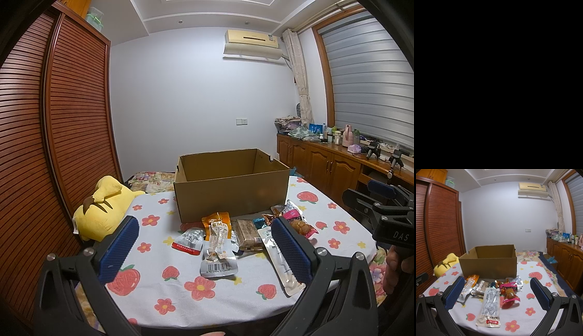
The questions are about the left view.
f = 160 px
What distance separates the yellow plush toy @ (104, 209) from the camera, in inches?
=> 22.6in
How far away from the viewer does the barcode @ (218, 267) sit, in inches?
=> 9.9in
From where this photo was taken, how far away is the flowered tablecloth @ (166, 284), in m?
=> 0.229m
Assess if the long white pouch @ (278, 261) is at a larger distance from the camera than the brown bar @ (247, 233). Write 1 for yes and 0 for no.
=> 0
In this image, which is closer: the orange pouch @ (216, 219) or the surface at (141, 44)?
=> The orange pouch @ (216, 219)
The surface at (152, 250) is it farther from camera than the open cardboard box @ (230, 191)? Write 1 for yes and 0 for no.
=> 0
